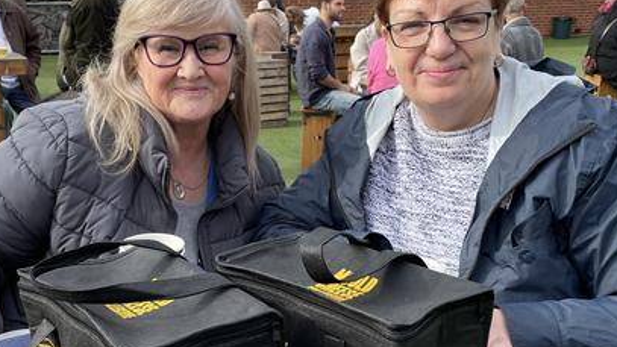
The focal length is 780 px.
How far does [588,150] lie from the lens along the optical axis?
5.43 feet

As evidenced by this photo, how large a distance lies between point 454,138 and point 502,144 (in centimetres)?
18

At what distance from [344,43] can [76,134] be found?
355 inches

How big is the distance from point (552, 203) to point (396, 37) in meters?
0.54

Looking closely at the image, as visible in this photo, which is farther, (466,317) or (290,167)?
(290,167)

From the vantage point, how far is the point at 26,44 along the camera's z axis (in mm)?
7153

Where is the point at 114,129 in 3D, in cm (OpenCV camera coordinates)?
(-51, -11, 201)

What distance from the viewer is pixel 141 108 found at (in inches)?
80.1

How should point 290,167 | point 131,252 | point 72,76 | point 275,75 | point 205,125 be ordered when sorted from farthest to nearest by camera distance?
point 275,75 > point 290,167 > point 72,76 > point 205,125 > point 131,252

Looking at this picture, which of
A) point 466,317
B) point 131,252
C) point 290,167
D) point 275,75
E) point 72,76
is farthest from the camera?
point 275,75

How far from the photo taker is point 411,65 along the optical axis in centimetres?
186

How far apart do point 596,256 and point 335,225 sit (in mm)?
717

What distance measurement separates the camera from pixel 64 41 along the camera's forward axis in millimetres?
6127

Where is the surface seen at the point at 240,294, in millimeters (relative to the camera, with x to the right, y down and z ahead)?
(-96, 170, 1084)

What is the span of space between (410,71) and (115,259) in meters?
0.89

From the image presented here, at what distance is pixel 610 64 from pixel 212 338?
8.81 meters

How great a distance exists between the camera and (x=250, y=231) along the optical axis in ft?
7.25

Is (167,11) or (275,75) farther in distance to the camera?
(275,75)

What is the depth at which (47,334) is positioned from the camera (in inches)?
44.5

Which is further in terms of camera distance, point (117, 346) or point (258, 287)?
point (258, 287)

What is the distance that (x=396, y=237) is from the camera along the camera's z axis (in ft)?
6.51

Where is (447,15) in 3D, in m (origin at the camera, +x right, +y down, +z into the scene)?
(0.32, -0.36, 1.80)

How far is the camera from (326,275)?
1.14 m
